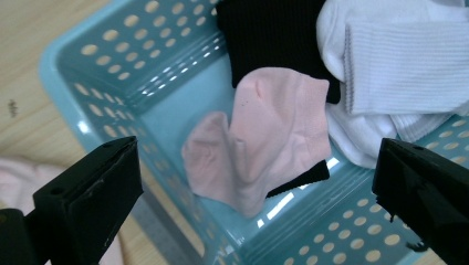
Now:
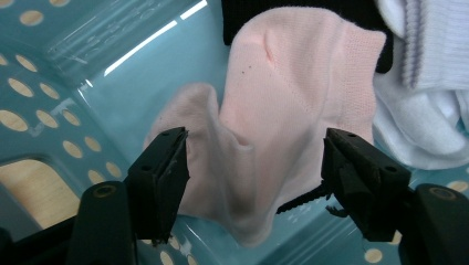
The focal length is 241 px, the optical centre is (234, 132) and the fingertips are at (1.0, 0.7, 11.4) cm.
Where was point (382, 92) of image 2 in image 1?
[336, 116]
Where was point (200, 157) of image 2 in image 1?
[217, 157]
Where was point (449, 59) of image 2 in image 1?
[376, 94]
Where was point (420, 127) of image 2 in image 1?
[362, 139]
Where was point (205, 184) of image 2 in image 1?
[220, 176]
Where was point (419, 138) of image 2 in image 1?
[362, 146]
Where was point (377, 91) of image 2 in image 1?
[334, 115]
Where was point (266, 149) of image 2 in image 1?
[256, 149]
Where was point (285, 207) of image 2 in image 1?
[273, 192]
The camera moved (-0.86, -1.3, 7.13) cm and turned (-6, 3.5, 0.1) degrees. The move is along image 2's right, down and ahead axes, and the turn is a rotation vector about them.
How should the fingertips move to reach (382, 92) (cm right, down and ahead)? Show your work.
In image 1: (336, 116)
Lens distortion: small
Corrected for the turn = (336, 116) rotated by (6, -3.5, -0.1) degrees = (320, 91)
Parallax in x = 320 − 382 = -62 px
Pixels from centre = 320 − 234 = 86 px
Depth = (focal length × move right − pixels from centre × move ahead) ÷ parallax = (241 × (-0.86) − 86 × 7.13) ÷ (-62) = (-207.26 − 613.18) ÷ (-62) = -820.44 ÷ (-62) = 13.2 cm
Right of the camera = (x − centre x) × depth ÷ focal length = (382 − 234) × 13.2 ÷ 241 = 8.1 cm
Down from the camera = (y − centre y) × depth ÷ focal length = (92 − 132) × 13.2 ÷ 241 = -2.2 cm
From the fingertips = (right, down, depth) − fingertips = (8.1, -2.2, 13.2) − (1.0, 0.7, 11.4) = (7.1, -2.9, 1.8) cm
Between the fingers? no
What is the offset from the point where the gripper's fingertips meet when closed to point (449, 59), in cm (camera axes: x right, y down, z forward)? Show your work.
In image 1: (376, 94)
Lens distortion: small
Corrected for the turn = (376, 94) rotated by (6, -3.5, -0.1) degrees = (360, 69)
Parallax in x = 360 − 449 = -89 px
Pixels from centre = 360 − 234 = 126 px
Depth = (focal length × move right − pixels from centre × move ahead) ÷ parallax = (241 × (-0.86) − 126 × 7.13) ÷ (-89) = (-207.26 − 898.38) ÷ (-89) = -1105.64 ÷ (-89) = 12.4 cm
Right of the camera = (x − centre x) × depth ÷ focal length = (449 − 234) × 12.4 ÷ 241 = 11.1 cm
Down from the camera = (y − centre y) × depth ÷ focal length = (59 − 132) × 12.4 ÷ 241 = -3.8 cm
From the fingertips = (right, down, depth) − fingertips = (11.1, -3.8, 12.4) − (1.0, 0.7, 11.4) = (10.1, -4.5, 1.0) cm
Between the fingers? no
